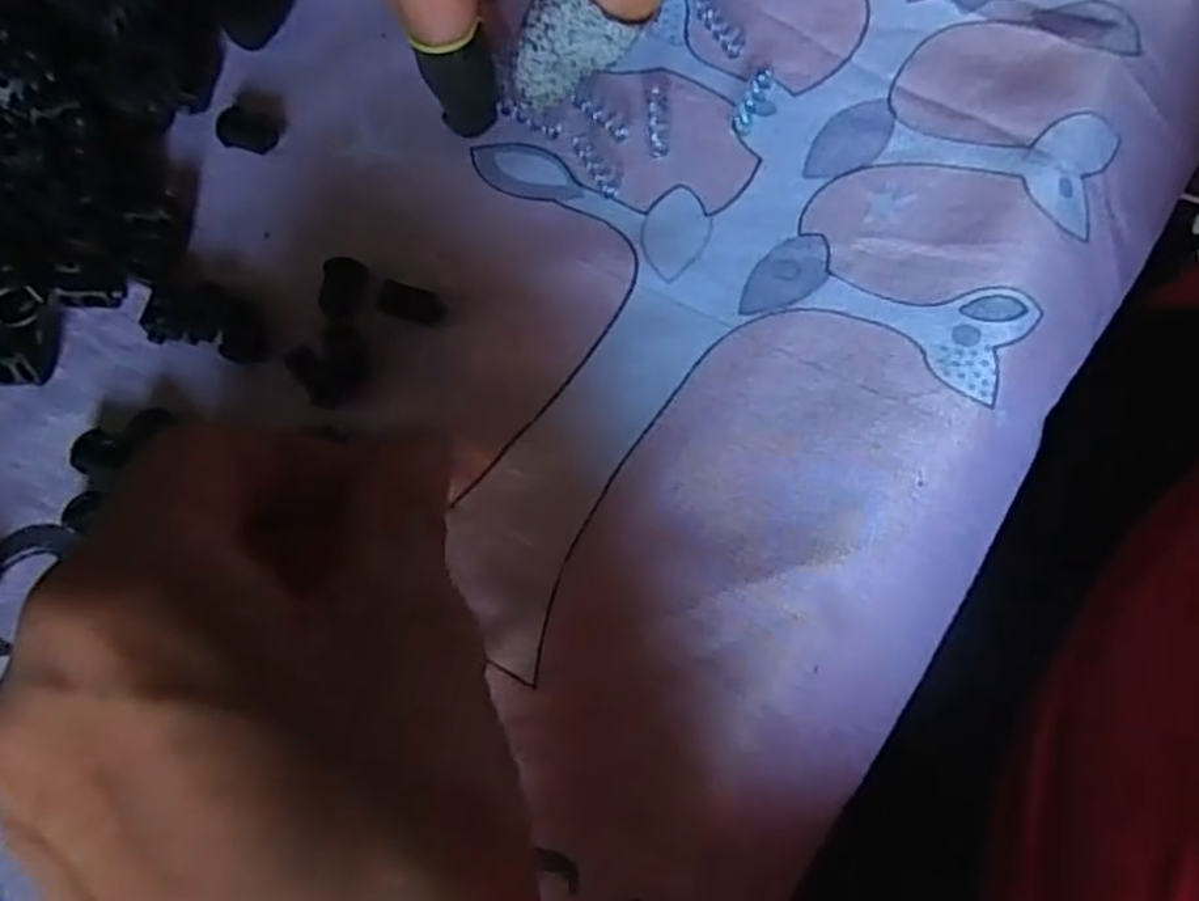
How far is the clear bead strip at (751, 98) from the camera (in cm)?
22.9
